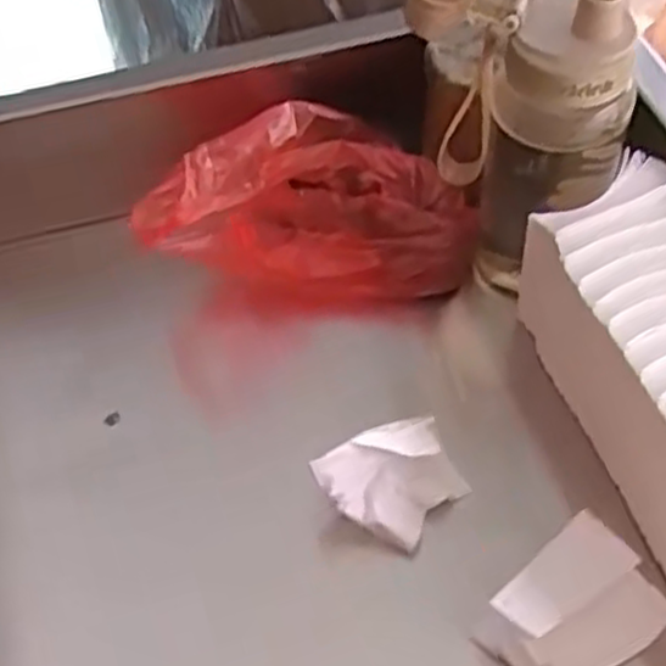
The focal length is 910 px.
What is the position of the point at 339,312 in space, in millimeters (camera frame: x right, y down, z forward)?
(4, -12, 636)

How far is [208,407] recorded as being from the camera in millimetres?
587

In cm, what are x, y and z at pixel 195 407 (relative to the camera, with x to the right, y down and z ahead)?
(-8.9, 5.0, 58.9)

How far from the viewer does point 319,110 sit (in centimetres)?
64.0

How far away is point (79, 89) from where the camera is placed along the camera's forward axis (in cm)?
65.0

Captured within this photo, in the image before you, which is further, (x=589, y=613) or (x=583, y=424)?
(x=583, y=424)

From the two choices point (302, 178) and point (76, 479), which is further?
point (302, 178)

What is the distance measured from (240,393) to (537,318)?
203 millimetres

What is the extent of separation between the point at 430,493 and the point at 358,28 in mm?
338

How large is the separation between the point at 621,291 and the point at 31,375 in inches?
15.05

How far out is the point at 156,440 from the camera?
576 millimetres

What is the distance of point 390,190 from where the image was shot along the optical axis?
2.184 feet

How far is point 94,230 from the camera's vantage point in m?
0.701

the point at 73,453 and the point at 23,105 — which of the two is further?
the point at 23,105

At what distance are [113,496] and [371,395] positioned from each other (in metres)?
0.176

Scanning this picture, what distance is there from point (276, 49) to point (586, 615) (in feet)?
1.415

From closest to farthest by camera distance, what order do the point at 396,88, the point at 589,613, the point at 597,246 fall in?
the point at 589,613 → the point at 597,246 → the point at 396,88

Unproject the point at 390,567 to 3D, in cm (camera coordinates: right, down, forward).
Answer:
(3.3, 13.6, 51.3)

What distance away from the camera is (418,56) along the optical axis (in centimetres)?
68.8

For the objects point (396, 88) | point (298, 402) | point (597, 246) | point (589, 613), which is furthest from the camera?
point (396, 88)

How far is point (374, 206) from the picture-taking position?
66.2 centimetres

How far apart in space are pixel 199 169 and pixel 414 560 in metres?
0.272

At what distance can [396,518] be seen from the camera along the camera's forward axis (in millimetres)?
517
